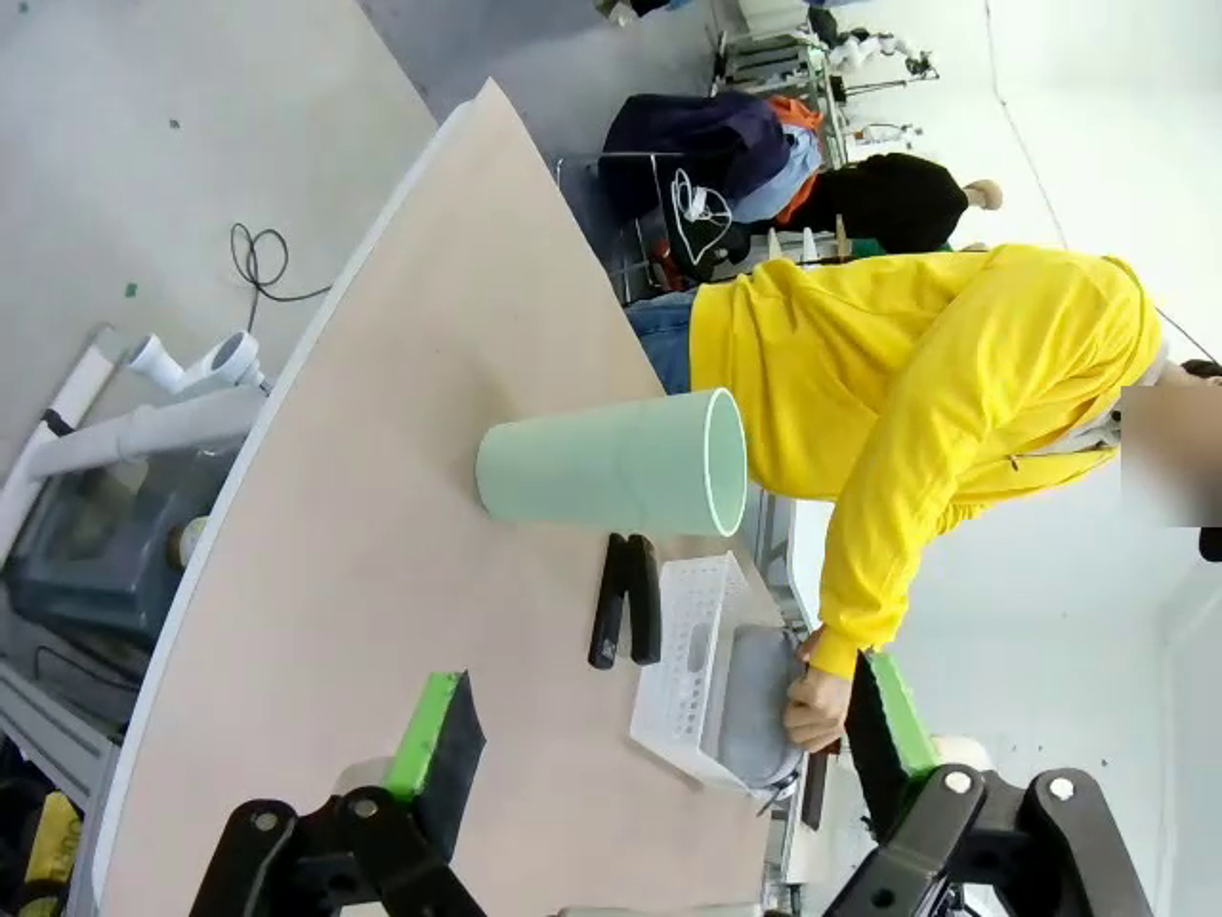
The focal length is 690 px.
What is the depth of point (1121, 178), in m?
3.306
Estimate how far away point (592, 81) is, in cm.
253.1
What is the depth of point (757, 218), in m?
2.411
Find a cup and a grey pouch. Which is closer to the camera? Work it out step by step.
Cup: at (655, 467), depth ≈ 37.9 cm
Grey pouch: at (757, 753), depth ≈ 76.0 cm
Depths: 37.9 < 76.0
Closer to the camera: cup
